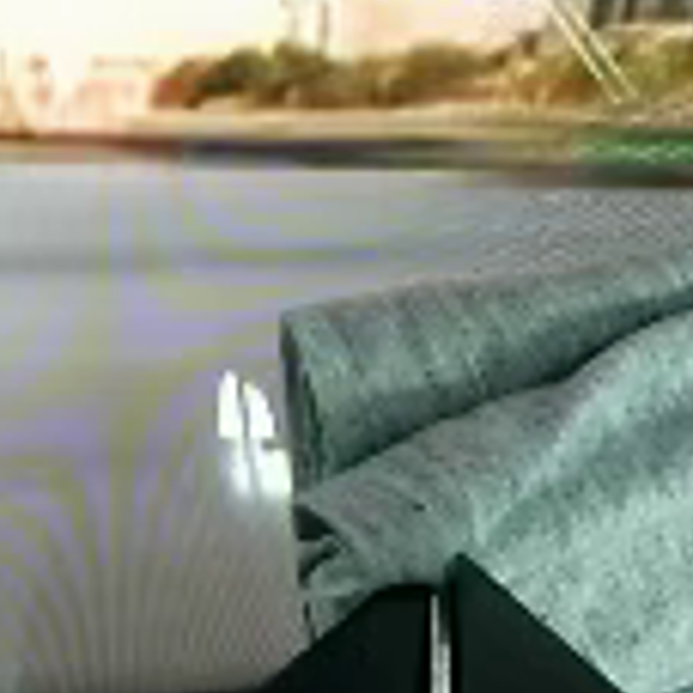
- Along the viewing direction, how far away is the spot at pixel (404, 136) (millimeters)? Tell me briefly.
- Seen from the camera, the spot at pixel (404, 136) lies at a depth of 211mm.
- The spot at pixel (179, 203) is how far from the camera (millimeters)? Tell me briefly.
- The spot at pixel (179, 203) lies at roughly 211mm from the camera.
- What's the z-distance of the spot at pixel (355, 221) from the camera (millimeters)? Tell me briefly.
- The spot at pixel (355, 221) appears at a camera distance of 219mm.
